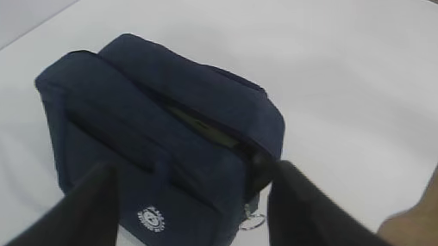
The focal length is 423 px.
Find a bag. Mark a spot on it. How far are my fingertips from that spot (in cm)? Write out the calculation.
Where the fingertips would meet: pixel (193, 191), depth ≈ 12.0 cm
Bag: pixel (159, 137), depth ≈ 34.9 cm
Forward = object depth − fingertip depth = 34.9 − 12.0 = 22.9 cm
Right of the fingertips ≈ -2.4 cm
Down from the fingertips ≈ 1.6 cm
Total distance = √(forward² + right² + down²) = √(22.9² + (-2.4)² + 1.6²) = 23.1 cm
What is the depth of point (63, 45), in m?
0.68
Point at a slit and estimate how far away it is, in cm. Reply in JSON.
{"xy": [203, 125], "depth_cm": 37.2}
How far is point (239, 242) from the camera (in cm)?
48.1
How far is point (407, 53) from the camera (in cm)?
68.8
